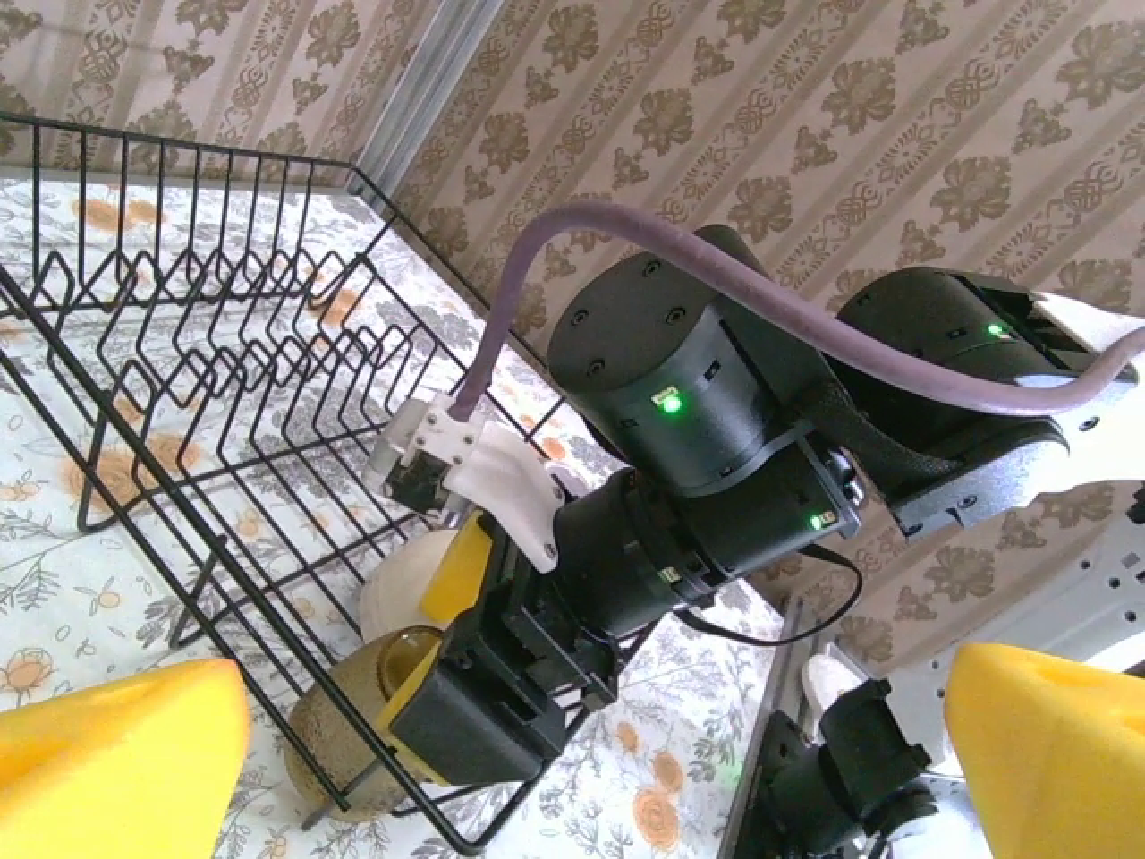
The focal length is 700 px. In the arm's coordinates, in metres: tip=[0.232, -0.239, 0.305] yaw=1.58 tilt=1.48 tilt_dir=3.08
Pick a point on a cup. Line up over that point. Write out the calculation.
Cup: pixel (331, 752)
Where the gripper would land: below the picture
Offset right in the picture ≈ 0.026 m
Offset up in the picture ≈ 0.126 m
Picture right, in the arm's axes = (cos(yaw), sin(yaw)) = (cos(1.58), sin(1.58)) = (-0.009, 1.000)
Picture up, in the arm's axes = (-sin(yaw), cos(yaw)) = (-1.000, -0.009)
Move = offset right × picture right + offset up × picture up = 0.026 × (-0.009, 1.000) + 0.126 × (-1.000, -0.009) = (-0.126, 0.025) m
Goal = tip + move = (0.232, -0.239) + (-0.126, 0.025) = (0.106, -0.214) m
Distance to move = √((-0.126)² + 0.025²) = 0.128 m
Lined up before moving (within 0.02 m)? 0.128 ≥ 0.02, so no
